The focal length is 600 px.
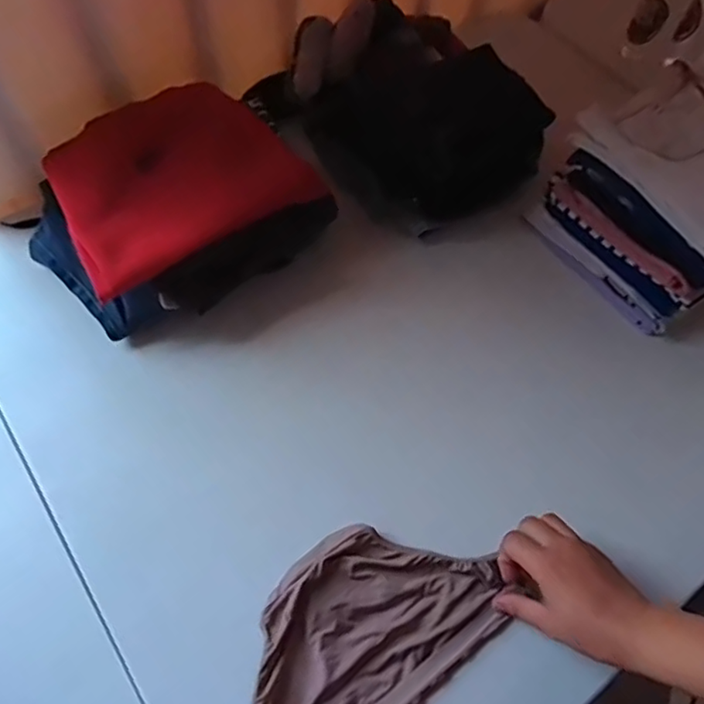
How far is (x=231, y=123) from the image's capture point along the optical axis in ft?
2.153

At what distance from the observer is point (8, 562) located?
63.2 centimetres

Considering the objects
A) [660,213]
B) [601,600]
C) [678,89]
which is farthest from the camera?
[678,89]

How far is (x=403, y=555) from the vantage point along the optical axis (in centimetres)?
54.3

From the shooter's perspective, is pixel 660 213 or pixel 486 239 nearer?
pixel 660 213

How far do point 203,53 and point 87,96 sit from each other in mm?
147

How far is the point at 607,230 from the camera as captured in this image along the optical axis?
0.654 meters

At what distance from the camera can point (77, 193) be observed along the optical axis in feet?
1.991

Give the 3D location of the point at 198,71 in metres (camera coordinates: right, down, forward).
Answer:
(-0.186, -0.340, 0.730)

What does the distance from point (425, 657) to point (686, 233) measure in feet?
1.491

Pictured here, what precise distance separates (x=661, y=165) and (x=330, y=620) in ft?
1.734

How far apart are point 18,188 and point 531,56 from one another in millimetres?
795

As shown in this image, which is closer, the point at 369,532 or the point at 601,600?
the point at 601,600

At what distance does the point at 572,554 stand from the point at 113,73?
26.29 inches

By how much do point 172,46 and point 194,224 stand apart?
0.779 feet

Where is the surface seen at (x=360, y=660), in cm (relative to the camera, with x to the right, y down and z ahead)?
(0.8, 25.4, 50.4)

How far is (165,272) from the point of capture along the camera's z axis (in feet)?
1.941

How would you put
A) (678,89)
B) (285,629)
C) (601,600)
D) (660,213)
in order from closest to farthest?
(601,600), (285,629), (660,213), (678,89)

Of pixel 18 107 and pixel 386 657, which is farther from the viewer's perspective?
pixel 18 107

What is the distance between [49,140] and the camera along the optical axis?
674 millimetres

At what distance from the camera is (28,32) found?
23.08 inches

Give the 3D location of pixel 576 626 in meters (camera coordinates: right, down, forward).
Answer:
(0.171, 0.208, 0.459)

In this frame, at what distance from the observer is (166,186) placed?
61.9 cm
